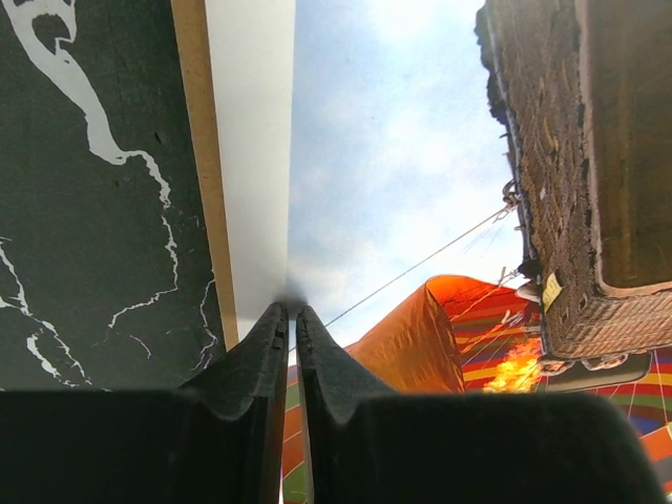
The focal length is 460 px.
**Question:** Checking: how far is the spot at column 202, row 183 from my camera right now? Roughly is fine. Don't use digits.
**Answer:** Eleven centimetres

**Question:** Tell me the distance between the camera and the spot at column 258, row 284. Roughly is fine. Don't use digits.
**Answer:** Fourteen centimetres

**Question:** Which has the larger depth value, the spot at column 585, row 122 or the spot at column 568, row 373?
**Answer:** The spot at column 568, row 373

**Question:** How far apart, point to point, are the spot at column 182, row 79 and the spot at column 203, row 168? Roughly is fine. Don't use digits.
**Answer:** Two centimetres

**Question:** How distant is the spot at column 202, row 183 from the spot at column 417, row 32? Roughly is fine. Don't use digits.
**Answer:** Six centimetres

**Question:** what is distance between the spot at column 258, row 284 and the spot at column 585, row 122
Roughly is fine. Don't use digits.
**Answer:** Ten centimetres

